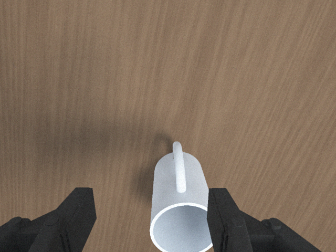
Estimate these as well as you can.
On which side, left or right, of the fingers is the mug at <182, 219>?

right

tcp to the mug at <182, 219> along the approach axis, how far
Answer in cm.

11.7 cm

